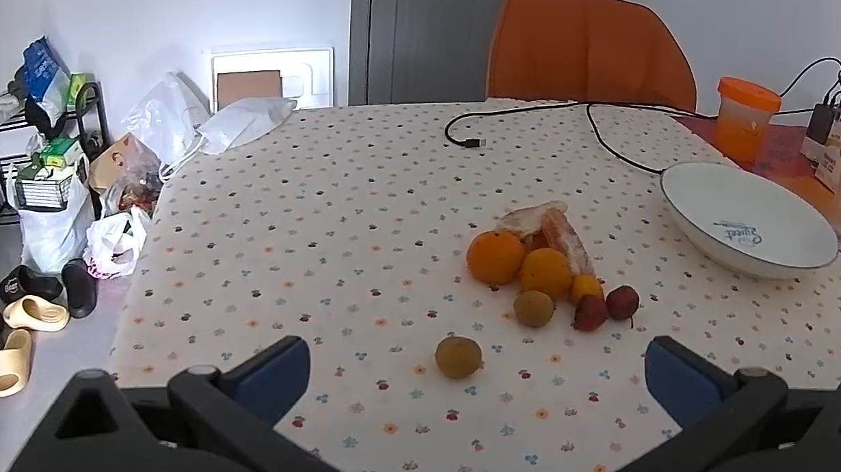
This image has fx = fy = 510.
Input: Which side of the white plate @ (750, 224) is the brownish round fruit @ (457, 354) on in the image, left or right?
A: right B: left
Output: B
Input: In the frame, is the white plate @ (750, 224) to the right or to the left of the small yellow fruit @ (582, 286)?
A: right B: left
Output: A
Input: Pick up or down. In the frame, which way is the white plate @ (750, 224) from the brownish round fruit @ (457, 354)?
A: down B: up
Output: B
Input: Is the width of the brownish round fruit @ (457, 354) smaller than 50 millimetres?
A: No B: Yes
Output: B
